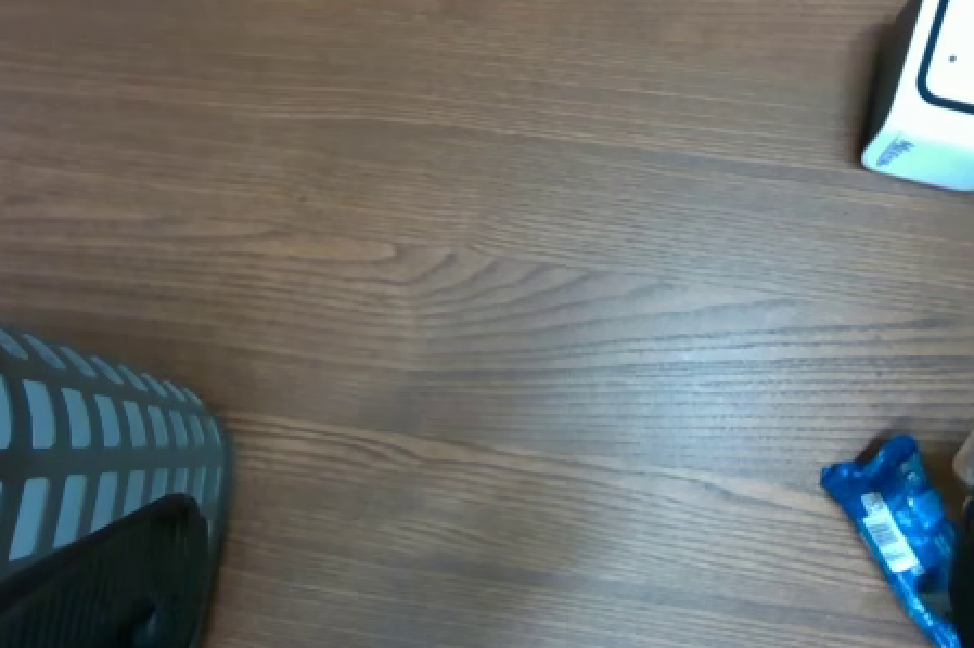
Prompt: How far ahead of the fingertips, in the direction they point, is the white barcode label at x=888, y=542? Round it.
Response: 23 centimeters

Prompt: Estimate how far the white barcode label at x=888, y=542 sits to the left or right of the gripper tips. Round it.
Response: Right 19 centimeters

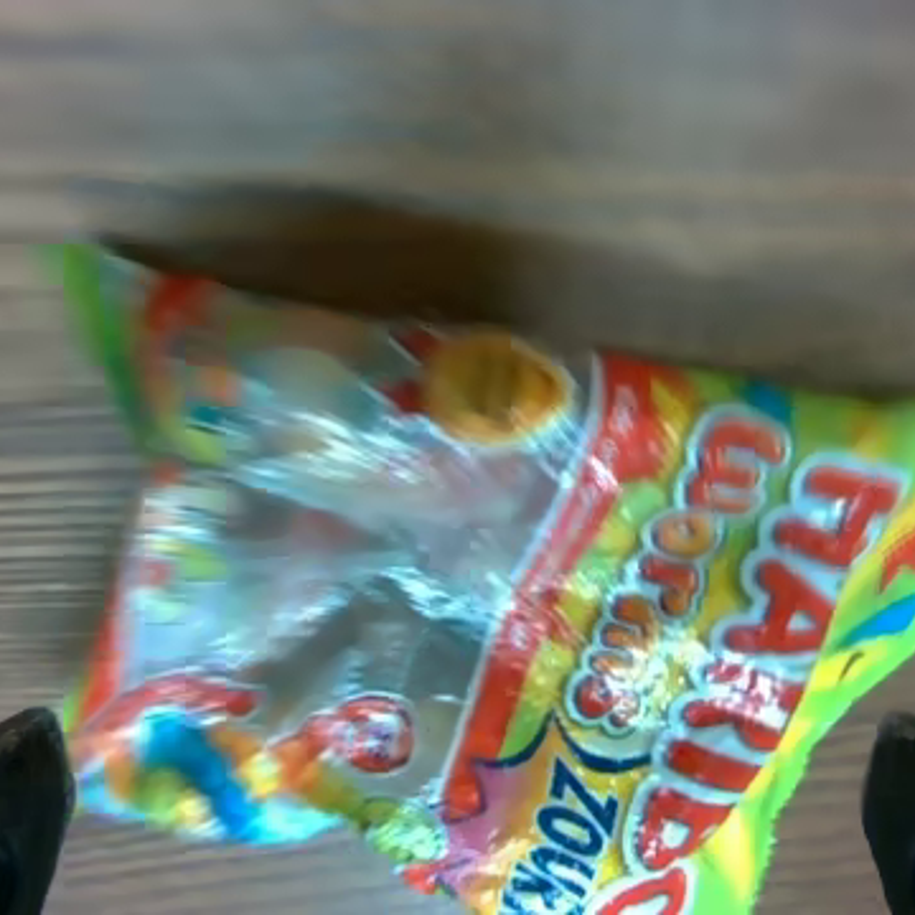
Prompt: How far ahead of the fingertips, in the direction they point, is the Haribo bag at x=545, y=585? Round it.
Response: 5 centimeters

